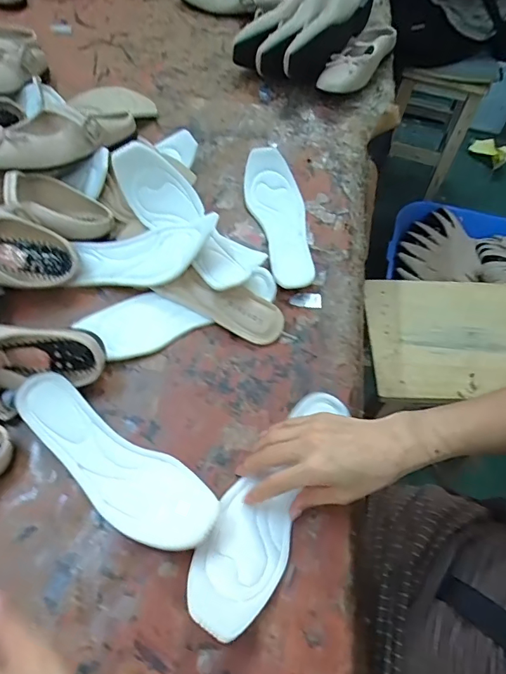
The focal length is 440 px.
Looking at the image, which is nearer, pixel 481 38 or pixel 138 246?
pixel 138 246

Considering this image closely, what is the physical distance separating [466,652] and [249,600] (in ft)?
0.59

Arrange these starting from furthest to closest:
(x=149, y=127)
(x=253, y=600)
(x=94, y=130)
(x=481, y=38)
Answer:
(x=481, y=38) > (x=149, y=127) > (x=94, y=130) > (x=253, y=600)

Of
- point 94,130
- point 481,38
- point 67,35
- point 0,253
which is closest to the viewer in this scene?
point 0,253

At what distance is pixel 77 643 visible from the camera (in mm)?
364

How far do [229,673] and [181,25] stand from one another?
1.06 metres

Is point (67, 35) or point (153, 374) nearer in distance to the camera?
point (153, 374)

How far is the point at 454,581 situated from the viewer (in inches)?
16.06

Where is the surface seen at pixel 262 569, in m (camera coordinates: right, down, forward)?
(0.009, 0.205, 0.389)

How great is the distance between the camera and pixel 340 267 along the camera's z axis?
0.58 m

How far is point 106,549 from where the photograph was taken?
399 millimetres

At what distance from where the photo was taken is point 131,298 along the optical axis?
540 mm

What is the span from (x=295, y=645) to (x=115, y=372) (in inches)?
12.36

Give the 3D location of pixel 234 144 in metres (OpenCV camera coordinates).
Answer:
(-0.029, -0.311, 0.711)

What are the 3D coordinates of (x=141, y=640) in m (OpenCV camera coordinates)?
(-0.093, 0.253, 0.367)

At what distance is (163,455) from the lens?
0.44 meters

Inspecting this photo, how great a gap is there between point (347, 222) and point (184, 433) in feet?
1.22

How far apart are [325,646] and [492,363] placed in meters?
0.56

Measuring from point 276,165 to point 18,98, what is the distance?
434 mm

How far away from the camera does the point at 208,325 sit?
52.5cm

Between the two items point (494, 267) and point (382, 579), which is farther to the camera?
point (494, 267)

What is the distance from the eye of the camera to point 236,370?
1.646ft

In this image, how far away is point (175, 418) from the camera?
1.540 ft
